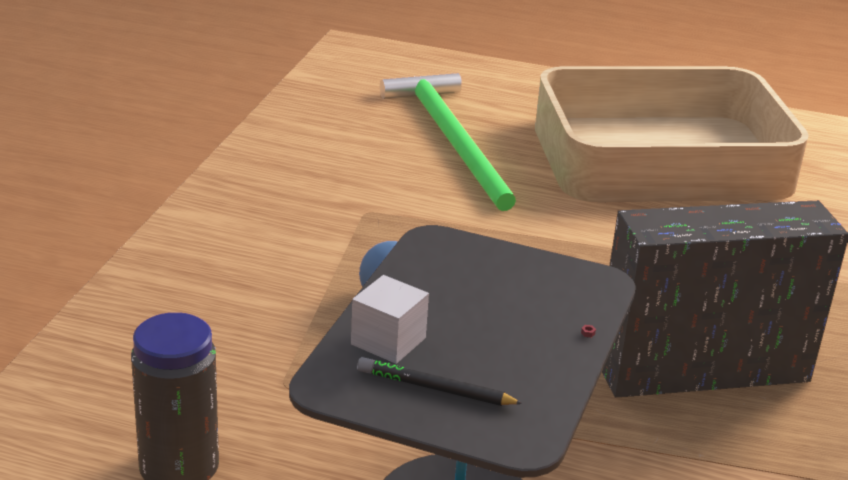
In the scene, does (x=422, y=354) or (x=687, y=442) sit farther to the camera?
(x=687, y=442)

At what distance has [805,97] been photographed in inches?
141.79

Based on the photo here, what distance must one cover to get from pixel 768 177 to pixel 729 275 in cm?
43.0

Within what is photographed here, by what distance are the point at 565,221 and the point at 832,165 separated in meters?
0.41

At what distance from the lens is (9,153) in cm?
307.0

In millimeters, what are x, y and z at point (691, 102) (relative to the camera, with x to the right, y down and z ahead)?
(363, -186, 1790)

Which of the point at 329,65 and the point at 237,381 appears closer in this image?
the point at 237,381

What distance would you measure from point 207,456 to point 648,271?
42.2 cm

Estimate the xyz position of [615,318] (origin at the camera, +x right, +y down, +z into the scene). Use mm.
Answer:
(151, 62, 1043)

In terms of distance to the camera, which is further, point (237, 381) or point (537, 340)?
point (237, 381)

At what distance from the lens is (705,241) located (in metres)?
1.19

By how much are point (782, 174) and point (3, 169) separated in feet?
6.49

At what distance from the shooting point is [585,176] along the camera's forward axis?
157.6 centimetres

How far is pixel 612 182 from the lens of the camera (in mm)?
1578

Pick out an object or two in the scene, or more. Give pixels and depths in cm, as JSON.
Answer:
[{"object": "box", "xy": [723, 295], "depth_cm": 122.2}, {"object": "block", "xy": [389, 318], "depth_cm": 95.9}]

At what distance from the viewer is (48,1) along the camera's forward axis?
387.2 centimetres

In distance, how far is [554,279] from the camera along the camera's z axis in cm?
108.6

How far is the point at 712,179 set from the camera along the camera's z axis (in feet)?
5.23
